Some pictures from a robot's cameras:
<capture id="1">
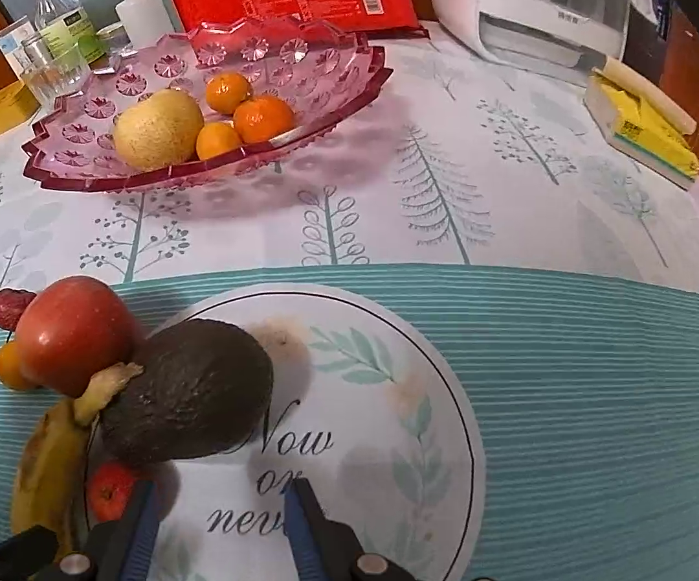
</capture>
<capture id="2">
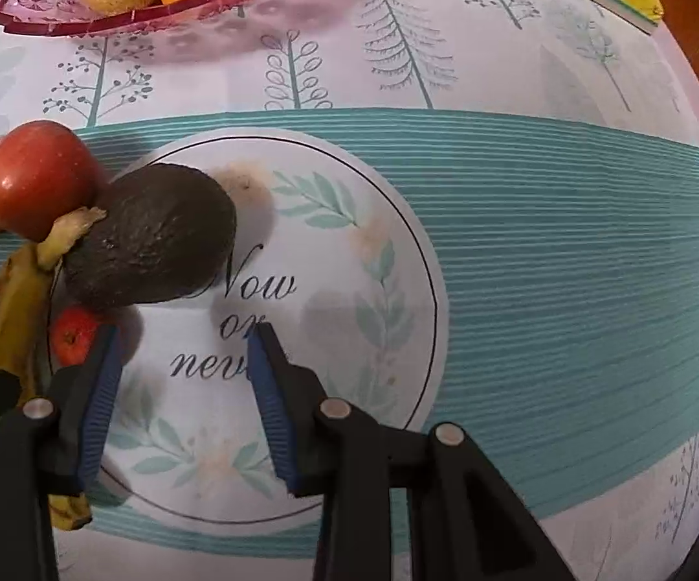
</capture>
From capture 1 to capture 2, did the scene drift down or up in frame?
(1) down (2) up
(2) up
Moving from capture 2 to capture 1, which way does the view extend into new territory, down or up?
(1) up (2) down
(1) up
